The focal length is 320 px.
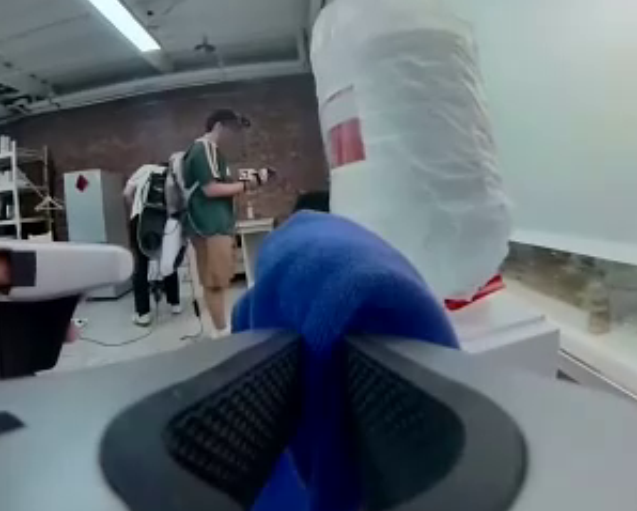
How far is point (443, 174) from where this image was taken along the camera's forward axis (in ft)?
1.12

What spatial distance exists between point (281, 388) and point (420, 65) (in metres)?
0.36

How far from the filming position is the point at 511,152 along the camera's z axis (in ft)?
3.33

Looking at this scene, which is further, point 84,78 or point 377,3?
point 84,78

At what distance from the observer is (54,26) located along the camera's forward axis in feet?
7.01

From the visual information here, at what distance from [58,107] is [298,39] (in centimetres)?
339.6

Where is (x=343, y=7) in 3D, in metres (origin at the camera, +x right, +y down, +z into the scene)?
(0.032, -0.327, 0.346)

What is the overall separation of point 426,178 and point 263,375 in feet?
1.01

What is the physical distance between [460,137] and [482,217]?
0.10 meters

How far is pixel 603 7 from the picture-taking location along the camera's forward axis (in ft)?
1.45

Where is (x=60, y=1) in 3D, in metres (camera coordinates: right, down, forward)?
(-2.322, -2.045, 1.807)

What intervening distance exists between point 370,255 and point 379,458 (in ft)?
0.22

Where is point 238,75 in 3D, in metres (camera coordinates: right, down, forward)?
(-0.999, -2.119, 3.419)

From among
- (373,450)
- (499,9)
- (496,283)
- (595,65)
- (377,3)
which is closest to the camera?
(373,450)

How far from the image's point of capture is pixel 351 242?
116mm

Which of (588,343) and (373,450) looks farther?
(588,343)

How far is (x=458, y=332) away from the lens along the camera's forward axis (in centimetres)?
39.5

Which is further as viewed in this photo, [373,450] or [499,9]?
[499,9]

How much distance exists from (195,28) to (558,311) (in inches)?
152.65

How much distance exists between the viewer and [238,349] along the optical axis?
0.316 feet

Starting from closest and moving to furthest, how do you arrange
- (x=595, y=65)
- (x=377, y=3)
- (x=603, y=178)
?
(x=377, y=3)
(x=595, y=65)
(x=603, y=178)

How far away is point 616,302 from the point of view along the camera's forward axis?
3.194ft

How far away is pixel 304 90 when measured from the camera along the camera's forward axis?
11.586 feet
